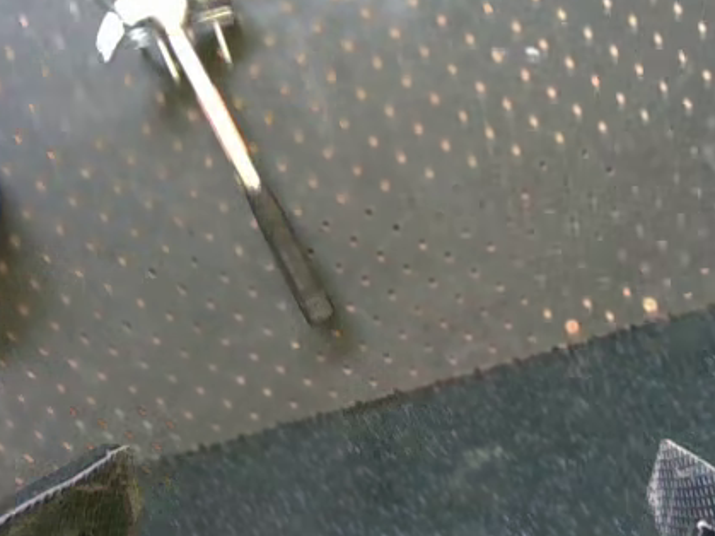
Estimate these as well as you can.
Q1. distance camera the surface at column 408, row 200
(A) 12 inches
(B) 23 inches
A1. (A)

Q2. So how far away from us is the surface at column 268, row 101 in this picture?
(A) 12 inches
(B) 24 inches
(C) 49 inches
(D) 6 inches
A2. (A)

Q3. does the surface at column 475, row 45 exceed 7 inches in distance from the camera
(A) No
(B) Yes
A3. (B)

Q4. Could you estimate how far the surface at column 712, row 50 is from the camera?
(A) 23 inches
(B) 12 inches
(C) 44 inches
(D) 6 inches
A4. (B)

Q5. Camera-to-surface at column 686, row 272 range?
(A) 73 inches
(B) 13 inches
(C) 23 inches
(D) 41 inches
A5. (B)

